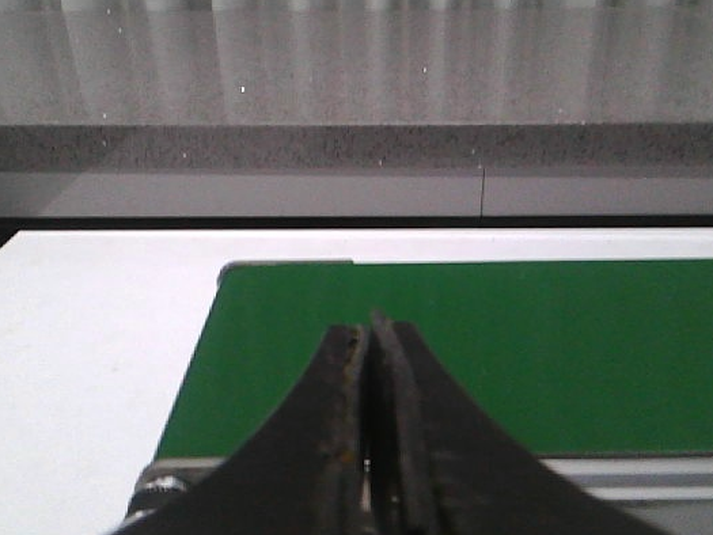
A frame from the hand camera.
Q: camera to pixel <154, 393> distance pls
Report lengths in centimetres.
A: Approx. 40.6 centimetres.
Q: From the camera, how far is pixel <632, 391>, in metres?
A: Approx. 0.293 metres.
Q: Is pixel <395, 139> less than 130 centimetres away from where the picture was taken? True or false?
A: True.
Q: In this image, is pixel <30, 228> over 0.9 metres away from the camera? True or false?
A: False.
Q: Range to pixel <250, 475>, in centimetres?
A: Approx. 7.2 centimetres.
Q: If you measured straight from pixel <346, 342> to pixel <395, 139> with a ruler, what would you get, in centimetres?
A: Approx. 45.8 centimetres.
